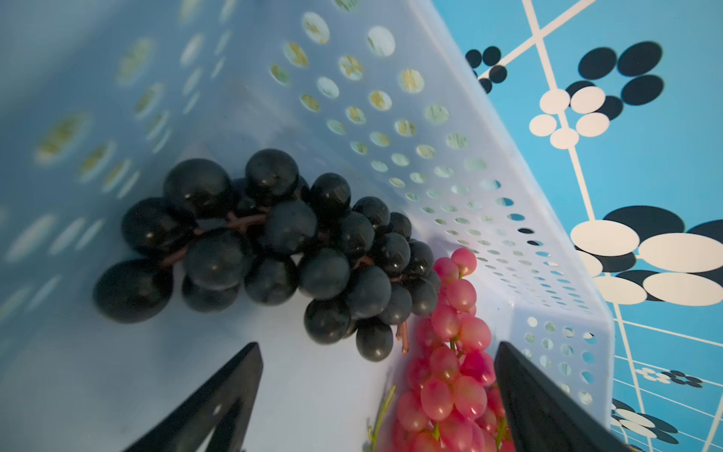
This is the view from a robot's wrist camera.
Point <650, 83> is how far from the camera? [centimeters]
17.3 centimeters.

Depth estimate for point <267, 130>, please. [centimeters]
11.8 centimeters.

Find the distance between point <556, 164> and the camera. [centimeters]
24.6 centimeters.

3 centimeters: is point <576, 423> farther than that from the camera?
Yes.

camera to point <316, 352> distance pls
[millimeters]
132 millimeters.

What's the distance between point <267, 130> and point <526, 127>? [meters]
0.228 meters.

